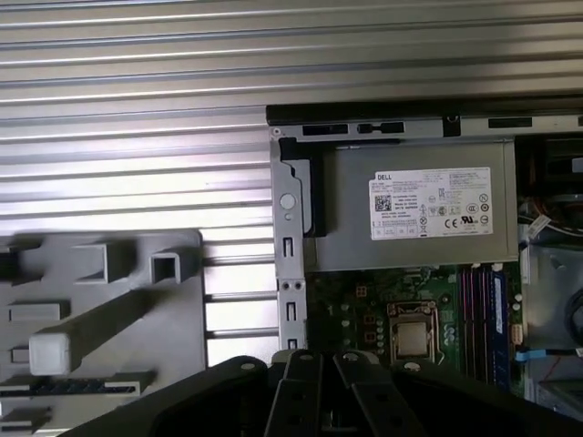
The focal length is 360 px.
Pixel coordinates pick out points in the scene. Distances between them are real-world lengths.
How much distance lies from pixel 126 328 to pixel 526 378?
432 millimetres

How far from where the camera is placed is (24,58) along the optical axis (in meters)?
0.38

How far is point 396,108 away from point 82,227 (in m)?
0.34

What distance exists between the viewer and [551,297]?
386 millimetres

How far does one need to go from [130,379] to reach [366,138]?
1.088 ft

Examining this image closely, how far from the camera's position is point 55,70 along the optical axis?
1.241 ft

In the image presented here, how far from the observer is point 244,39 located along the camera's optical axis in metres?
0.38

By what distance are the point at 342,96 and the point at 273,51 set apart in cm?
8.7

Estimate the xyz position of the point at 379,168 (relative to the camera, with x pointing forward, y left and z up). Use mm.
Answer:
(226, -55, 34)

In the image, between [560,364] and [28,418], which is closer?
[28,418]

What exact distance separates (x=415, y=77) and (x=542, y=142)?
0.18m

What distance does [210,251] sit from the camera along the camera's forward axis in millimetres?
382

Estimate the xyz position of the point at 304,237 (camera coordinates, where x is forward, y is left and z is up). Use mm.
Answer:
(215, -7, -9)

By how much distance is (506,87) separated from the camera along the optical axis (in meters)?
0.37

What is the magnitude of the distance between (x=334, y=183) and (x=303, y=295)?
71mm

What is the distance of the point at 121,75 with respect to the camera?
14.87 inches

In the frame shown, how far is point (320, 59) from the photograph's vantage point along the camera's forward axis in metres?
0.38

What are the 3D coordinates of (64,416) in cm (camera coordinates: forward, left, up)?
(37.8, 24.2, -20.7)

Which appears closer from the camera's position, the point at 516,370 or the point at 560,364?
the point at 516,370

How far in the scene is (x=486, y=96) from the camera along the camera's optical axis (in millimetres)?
375
